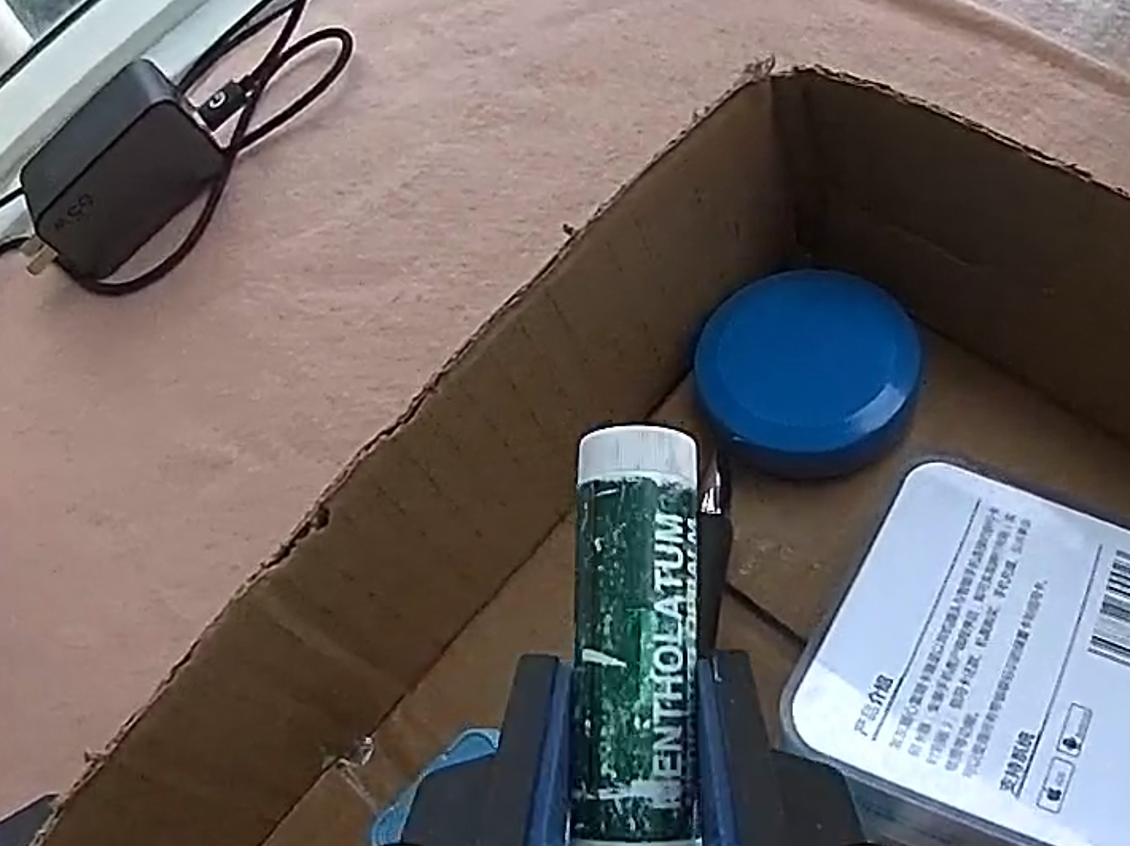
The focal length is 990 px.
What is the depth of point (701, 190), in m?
0.203
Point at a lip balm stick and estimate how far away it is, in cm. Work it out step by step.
Pixel: (639, 469)
Opposite edges: (573, 703), (694, 705)
Size in pixels = √((694 - 573)² + (705 - 703)²) = 121 px
True size ≈ 1.4 cm
Distance from the camera = focal length · true size / size in pixels = 990 · 1.4 / 121 = 11.5 cm
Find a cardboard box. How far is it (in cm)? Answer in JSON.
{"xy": [1116, 355], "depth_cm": 18.9}
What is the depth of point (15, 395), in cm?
29.7
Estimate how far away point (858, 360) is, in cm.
20.7
